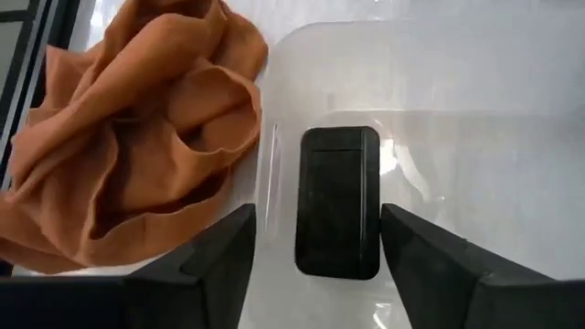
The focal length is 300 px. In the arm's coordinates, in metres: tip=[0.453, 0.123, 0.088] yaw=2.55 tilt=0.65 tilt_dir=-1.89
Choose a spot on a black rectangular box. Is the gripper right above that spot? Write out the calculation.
Black rectangular box: at (337, 201)
Where the gripper would land: (322, 219)
Offset right in the picture ≈ 0.006 m
Offset up in the picture ≈ 0.006 m
Picture right, in the arm's axes = (cos(yaw), sin(yaw)) = (cos(2.55), sin(2.55)) = (-0.830, 0.558)
Picture up, in the arm's axes = (-sin(yaw), cos(yaw)) = (-0.558, -0.830)
Move = offset right × picture right + offset up × picture up = 0.006 × (-0.830, 0.558) + 0.006 × (-0.558, -0.830) = (-0.008, -0.002) m
Goal = tip + move = (0.453, 0.123) + (-0.008, -0.002) = (0.445, 0.121) m
Distance to move = √((-0.008)² + (-0.002)²) = 0.008 m
Lined up (within 0.02 m)? 0.008 < 0.02, so yes
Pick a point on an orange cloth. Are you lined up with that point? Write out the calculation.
Orange cloth: at (138, 137)
Where the gripper would land: (322, 219)
Offset right in the picture ≈ -0.120 m
Offset up in the picture ≈ 0.057 m
Picture right, in the arm's axes = (cos(yaw), sin(yaw)) = (cos(2.55), sin(2.55)) = (-0.830, 0.558)
Picture up, in the arm's axes = (-sin(yaw), cos(yaw)) = (-0.558, -0.830)
Move = offset right × picture right + offset up × picture up = -0.120 × (-0.830, 0.558) + 0.057 × (-0.558, -0.830) = (0.068, -0.114) m
Goal = tip + move = (0.453, 0.123) + (0.068, -0.114) = (0.521, 0.009) m
Distance to move = √(0.068² + (-0.114)²) = 0.133 m
Lined up (within 0.02 m)? 0.133 ≥ 0.02, so no
